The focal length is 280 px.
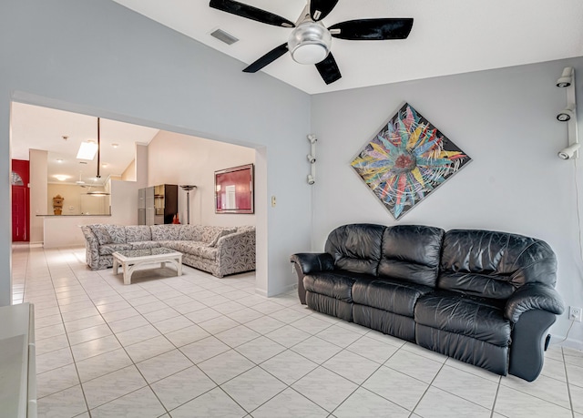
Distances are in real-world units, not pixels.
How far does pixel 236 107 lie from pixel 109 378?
2.87 m

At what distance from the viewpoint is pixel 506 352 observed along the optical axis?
6.66 feet

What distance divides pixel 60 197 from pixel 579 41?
621 inches

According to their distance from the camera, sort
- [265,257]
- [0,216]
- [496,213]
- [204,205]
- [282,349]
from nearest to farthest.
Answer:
[0,216]
[282,349]
[496,213]
[265,257]
[204,205]

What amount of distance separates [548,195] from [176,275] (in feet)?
17.6

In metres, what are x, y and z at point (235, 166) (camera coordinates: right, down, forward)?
(-1.23, -0.94, 6.05)

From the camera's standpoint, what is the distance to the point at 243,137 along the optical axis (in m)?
3.43

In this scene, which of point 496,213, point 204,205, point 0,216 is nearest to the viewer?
point 0,216

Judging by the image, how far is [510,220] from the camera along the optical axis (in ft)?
9.20

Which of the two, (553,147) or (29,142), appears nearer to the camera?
(553,147)

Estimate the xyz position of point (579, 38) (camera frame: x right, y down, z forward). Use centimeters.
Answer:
(243, -143, 233)

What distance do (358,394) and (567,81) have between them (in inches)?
124

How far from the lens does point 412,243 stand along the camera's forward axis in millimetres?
3023

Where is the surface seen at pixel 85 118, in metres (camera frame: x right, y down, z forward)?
(-5.33, -2.33, 7.14)

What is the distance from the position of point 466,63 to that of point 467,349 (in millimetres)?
2766

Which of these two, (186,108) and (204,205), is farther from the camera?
(204,205)

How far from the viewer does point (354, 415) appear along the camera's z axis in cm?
166

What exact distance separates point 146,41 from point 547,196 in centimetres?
405

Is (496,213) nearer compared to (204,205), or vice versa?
(496,213)

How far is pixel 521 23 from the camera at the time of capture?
2.29 meters

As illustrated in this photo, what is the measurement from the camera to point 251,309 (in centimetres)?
339

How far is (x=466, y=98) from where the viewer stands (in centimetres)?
306

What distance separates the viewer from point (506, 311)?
6.68ft
